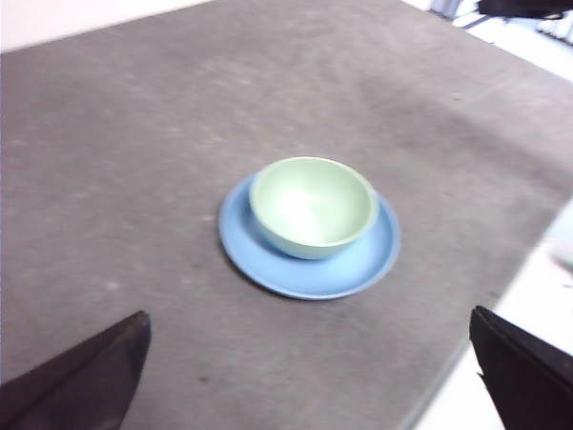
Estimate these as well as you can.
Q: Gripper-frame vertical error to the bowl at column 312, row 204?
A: 99 mm down
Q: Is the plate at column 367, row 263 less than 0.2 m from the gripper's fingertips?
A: No
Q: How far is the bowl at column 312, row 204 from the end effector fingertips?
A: Roughly 406 mm
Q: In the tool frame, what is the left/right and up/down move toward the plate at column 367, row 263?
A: 60 mm to the right, 145 mm down
